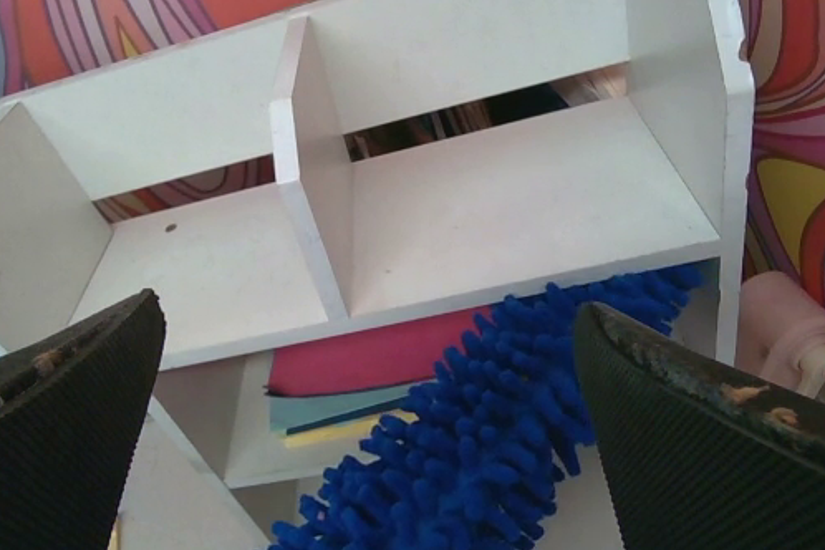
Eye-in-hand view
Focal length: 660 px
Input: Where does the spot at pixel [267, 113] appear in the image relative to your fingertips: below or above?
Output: above
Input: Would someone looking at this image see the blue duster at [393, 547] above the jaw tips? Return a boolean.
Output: false
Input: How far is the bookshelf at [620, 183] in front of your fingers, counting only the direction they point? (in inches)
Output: around 6.7 in
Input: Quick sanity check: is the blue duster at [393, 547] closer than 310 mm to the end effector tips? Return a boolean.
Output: true
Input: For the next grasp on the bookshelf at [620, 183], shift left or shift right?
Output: right
